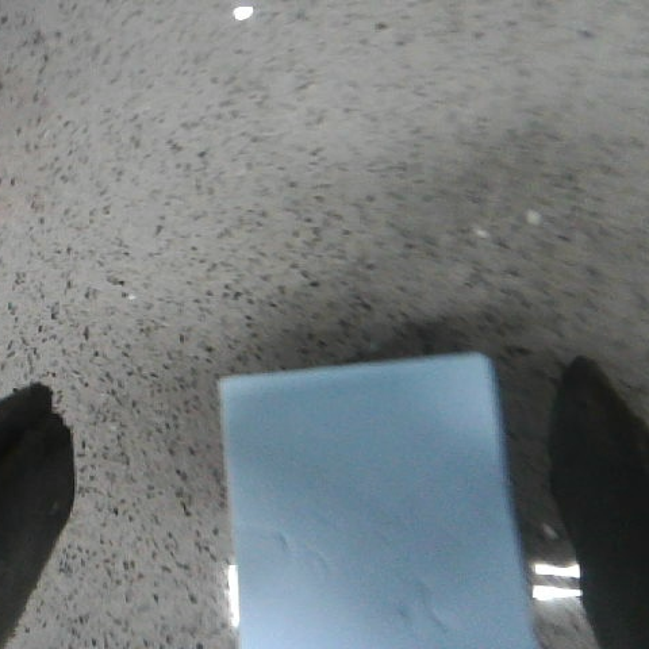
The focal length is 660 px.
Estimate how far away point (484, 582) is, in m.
0.130
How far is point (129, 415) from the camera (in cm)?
21.2
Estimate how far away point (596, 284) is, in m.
0.191
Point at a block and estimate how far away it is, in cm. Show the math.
Position in the image: (376, 541)
Endpoints: (233, 527), (508, 500)
Size in pixels = √((508 - 233)² + (527 - 500)²) = 276 px
True size ≈ 5.8 cm
Depth = focal length · true size / size in pixels = 660 · 5.8 / 276 = 13.9 cm
